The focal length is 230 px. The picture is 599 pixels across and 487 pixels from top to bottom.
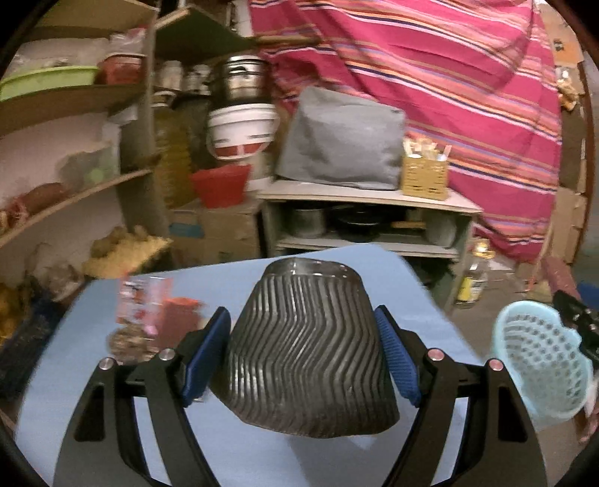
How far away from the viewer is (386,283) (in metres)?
0.381

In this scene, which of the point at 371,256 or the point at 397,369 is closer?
the point at 397,369

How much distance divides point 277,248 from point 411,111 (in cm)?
82.5

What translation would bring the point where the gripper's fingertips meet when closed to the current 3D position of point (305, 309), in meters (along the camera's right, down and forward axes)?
(0.002, -0.010, -0.041)

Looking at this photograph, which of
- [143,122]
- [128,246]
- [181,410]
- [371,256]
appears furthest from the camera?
[128,246]

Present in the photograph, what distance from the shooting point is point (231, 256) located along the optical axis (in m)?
0.725

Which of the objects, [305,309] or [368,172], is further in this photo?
[368,172]

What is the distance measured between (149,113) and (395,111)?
0.820m

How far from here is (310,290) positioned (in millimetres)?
93

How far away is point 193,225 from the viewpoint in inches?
28.39

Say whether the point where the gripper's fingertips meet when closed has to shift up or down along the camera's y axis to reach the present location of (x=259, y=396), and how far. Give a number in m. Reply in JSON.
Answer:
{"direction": "down", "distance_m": 0.021}

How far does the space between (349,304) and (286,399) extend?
0.150ft

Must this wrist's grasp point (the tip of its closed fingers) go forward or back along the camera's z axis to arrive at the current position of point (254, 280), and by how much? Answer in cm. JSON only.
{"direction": "forward", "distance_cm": 27.8}

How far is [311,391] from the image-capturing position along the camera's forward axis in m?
0.071

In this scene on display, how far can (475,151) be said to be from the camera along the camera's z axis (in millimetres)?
788

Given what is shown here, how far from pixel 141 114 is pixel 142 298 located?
676mm

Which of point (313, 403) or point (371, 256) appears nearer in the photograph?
point (313, 403)

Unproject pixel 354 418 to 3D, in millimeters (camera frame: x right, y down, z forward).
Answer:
(19, 62, 64)

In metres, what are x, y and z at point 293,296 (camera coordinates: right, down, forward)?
(-0.003, 0.021, 0.093)

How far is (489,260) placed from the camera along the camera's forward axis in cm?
83.0

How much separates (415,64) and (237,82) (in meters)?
0.787

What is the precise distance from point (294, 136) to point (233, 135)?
0.244 m

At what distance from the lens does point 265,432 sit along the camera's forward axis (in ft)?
0.563

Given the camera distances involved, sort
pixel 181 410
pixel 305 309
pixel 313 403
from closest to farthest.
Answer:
pixel 181 410 → pixel 313 403 → pixel 305 309

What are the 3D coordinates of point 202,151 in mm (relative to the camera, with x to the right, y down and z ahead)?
(-456, -444, 951)

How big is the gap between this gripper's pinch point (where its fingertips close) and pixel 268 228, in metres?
0.686

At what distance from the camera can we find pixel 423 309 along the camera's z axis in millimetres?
314
